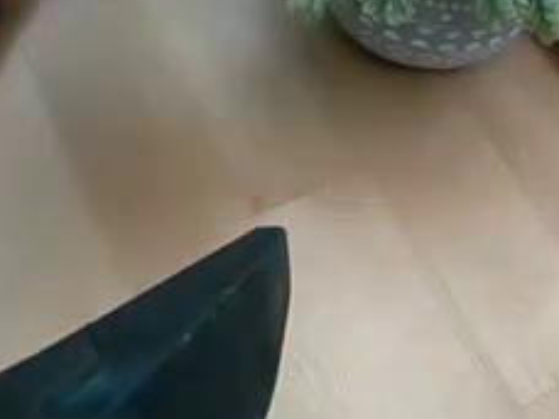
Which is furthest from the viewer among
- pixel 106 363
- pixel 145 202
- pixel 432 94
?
pixel 432 94

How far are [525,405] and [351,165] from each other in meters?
0.104

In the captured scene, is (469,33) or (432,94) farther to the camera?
(432,94)

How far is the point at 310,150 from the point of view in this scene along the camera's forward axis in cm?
30.0

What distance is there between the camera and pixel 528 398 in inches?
10.27

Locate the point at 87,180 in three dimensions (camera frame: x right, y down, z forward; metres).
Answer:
(-0.063, -0.011, 0.293)

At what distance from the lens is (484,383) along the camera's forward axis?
0.263 m

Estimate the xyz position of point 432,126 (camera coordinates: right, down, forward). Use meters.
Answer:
(0.059, -0.032, 0.306)

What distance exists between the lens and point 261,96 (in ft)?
1.017

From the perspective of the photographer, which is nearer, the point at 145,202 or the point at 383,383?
the point at 383,383

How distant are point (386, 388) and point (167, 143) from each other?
0.378ft

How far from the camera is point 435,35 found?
0.278 metres

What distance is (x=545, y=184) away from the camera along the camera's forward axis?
296 mm

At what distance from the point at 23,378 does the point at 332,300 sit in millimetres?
206

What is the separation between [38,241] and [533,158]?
0.582 ft

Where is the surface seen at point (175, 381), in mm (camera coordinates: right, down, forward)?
(-9, 15, 77)

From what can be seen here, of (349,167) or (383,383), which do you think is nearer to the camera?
(383,383)

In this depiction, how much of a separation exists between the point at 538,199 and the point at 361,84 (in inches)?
3.24

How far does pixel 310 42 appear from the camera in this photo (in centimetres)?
32.2

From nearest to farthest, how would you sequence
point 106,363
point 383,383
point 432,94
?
point 106,363 < point 383,383 < point 432,94

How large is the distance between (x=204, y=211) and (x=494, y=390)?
115mm

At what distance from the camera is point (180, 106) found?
30.7 cm

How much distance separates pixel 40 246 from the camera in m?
0.282
